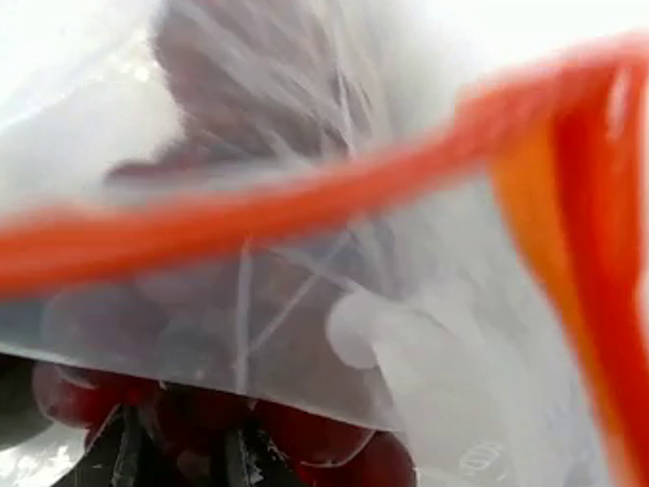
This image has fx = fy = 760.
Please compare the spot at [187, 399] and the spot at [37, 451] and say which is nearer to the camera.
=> The spot at [187, 399] is closest.
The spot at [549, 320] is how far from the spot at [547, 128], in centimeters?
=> 5.2 cm
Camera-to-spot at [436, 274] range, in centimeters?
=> About 19.7 cm.
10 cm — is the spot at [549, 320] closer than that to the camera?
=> no
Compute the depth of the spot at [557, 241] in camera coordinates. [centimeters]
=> It's about 20.7 cm away.
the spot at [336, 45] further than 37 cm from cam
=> no
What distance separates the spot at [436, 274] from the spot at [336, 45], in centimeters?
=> About 7.6 cm, straight-line.
